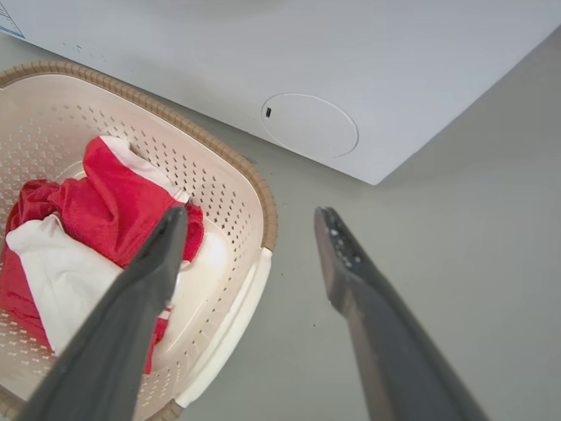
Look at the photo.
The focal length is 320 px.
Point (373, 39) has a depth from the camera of 261 mm.
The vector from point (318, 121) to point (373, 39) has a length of 121 mm.
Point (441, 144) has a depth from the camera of 524 mm.
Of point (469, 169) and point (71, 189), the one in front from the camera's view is point (71, 189).
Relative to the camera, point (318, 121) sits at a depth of 373 mm.
